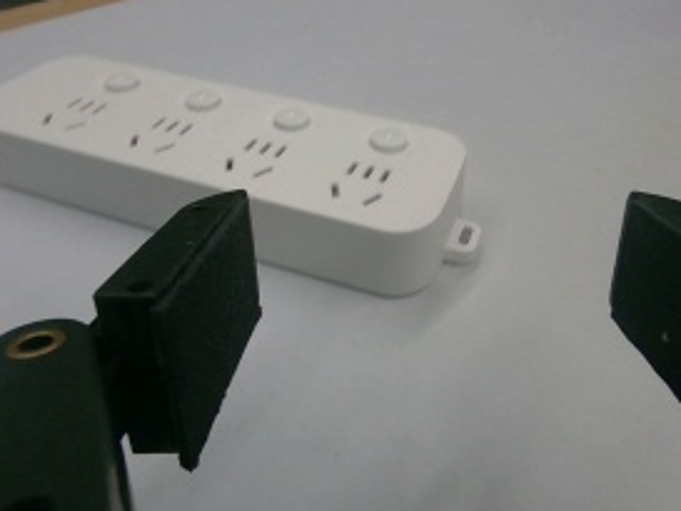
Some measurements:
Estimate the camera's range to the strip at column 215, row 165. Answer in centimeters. 20.4 centimetres
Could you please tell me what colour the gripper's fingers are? The gripper's fingers are black.
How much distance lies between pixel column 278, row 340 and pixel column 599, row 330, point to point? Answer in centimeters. 11.0 centimetres
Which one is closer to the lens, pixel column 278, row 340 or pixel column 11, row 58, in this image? Pixel column 278, row 340
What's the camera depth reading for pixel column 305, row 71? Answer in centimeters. 32.8 centimetres
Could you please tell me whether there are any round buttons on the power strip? Yes, there are round buttons on the power strip.
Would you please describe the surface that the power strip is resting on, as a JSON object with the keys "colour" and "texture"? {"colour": "pale grey-white", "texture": "smooth"}
